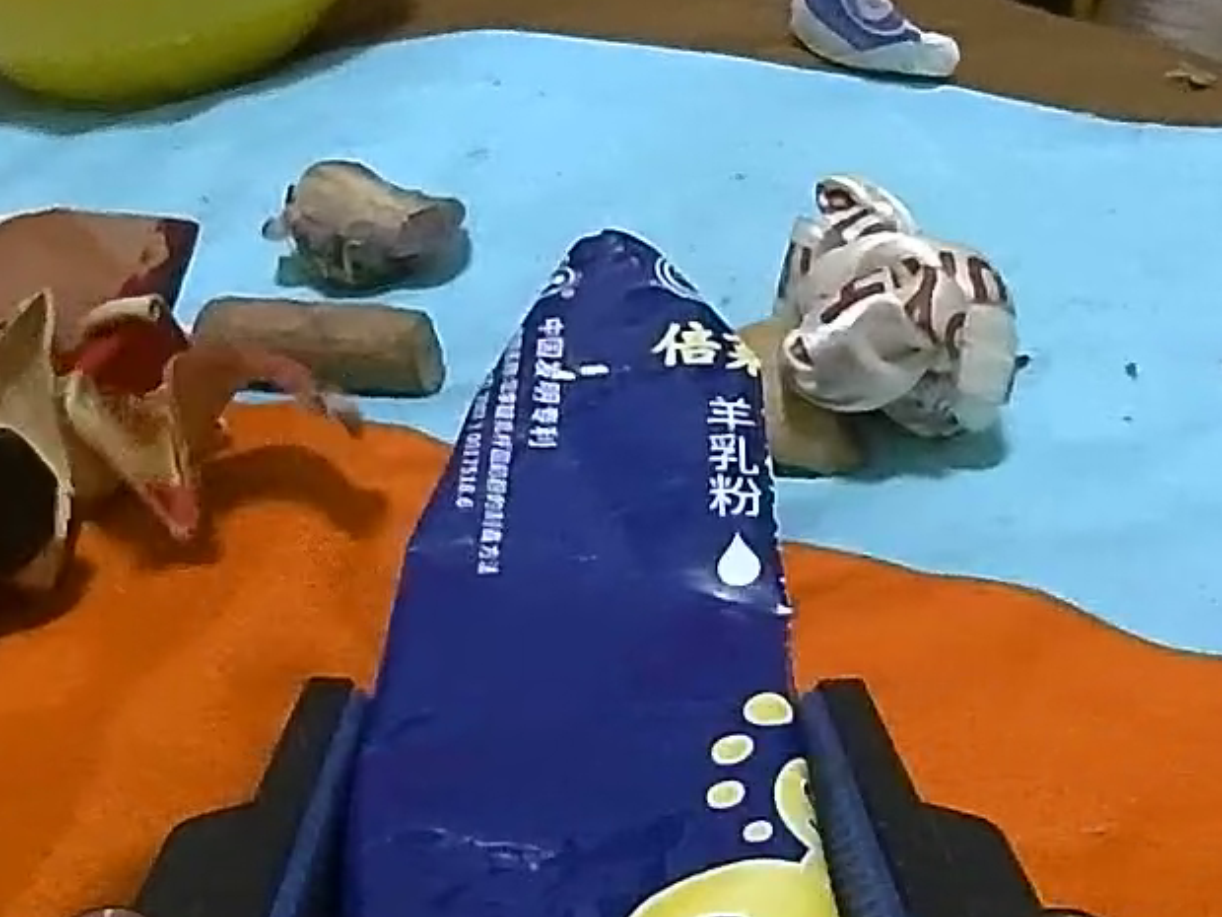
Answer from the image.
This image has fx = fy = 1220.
If a vertical line is drawn on the image halfway between the small blue-white wrapper at (868, 2) and the brown cylinder at (326, 348), is the small blue-white wrapper at (868, 2) to its left or right? Return JSON.
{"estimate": "right"}
If a torch held at the camera lights two identical objects, which ends up lit more weakly, the small blue-white wrapper at (868, 2) or the crumpled white wrapper at (897, 328)? Return JSON.
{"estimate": "the small blue-white wrapper"}
If you number the objects in this photo along a horizontal line so that the small blue-white wrapper at (868, 2) gets a smaller number than the brown cylinder at (326, 348), do you start counting from the left or right? Return JSON.
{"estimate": "right"}
Knock the crumpled white wrapper at (897, 328) into the long blue milk-powder packet at (582, 505): which way does the long blue milk-powder packet at (582, 505) go on camera, right or left? Return JSON.
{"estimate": "left"}
The crumpled white wrapper at (897, 328) would linger in the frame longest under a pan in which direction, left or right? Return JSON.
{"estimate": "right"}
